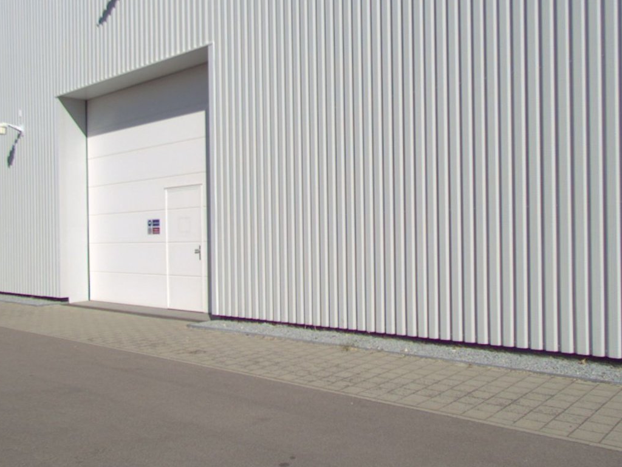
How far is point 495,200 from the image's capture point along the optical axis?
21.6 ft

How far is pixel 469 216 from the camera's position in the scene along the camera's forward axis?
268 inches

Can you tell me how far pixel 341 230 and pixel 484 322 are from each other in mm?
2199

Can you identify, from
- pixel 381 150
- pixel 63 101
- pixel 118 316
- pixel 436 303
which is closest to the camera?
pixel 436 303

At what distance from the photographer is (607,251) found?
5.91m

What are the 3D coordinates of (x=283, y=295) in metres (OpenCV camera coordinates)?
(-0.40, 0.86, 8.59)

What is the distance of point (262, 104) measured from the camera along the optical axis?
351 inches

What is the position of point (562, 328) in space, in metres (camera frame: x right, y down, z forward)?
(2.52, 0.93, 6.15)

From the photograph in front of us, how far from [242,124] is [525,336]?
199 inches

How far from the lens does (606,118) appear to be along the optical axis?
590 centimetres

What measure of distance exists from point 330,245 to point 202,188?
3.59m

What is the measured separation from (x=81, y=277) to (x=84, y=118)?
3432mm

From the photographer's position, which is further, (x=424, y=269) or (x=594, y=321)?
(x=424, y=269)

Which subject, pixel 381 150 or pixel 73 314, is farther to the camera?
pixel 73 314

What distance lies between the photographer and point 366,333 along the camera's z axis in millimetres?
7844

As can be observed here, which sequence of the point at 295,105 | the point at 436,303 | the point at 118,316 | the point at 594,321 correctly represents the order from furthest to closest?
the point at 118,316
the point at 295,105
the point at 436,303
the point at 594,321

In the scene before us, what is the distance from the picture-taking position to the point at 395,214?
743cm

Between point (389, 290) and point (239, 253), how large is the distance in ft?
8.74

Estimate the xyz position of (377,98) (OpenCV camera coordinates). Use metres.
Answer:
(0.82, -1.63, 7.56)

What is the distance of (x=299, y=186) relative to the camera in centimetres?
839

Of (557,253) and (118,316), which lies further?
(118,316)

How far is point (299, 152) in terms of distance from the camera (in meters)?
8.42

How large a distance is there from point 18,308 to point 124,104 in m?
4.67
